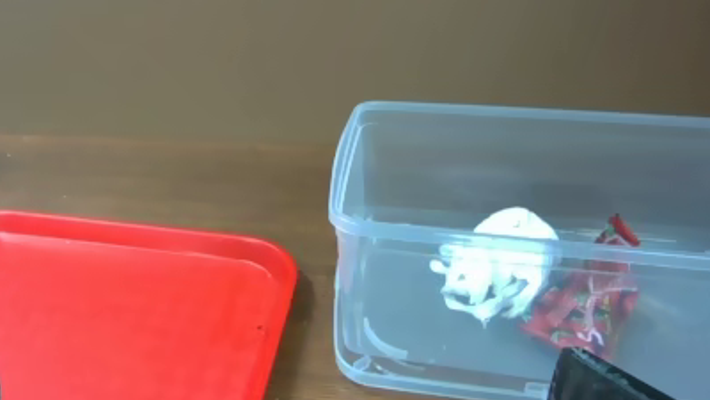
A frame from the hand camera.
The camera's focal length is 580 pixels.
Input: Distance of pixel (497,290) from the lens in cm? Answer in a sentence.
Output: The range from the camera to pixel (497,290) is 30.2 cm.
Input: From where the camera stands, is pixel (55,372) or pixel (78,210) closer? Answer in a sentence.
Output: Between pixel (55,372) and pixel (78,210), the one that comes first in depth is pixel (55,372).
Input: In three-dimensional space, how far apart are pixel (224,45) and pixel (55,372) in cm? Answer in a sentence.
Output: Pixel (224,45) and pixel (55,372) are 36.7 cm apart.
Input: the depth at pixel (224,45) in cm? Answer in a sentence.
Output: The depth of pixel (224,45) is 57.8 cm.
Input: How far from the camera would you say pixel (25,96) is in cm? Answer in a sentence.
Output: Pixel (25,96) has a depth from the camera of 61.0 cm.
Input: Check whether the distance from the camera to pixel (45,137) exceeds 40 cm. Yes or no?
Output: Yes
